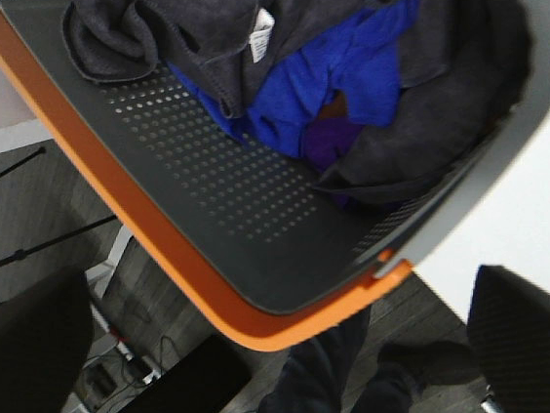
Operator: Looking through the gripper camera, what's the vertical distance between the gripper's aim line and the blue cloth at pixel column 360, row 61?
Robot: up 2.7 centimeters
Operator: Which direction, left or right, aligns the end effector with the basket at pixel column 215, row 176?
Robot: left
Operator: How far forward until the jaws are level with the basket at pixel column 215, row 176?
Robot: 25.5 centimeters
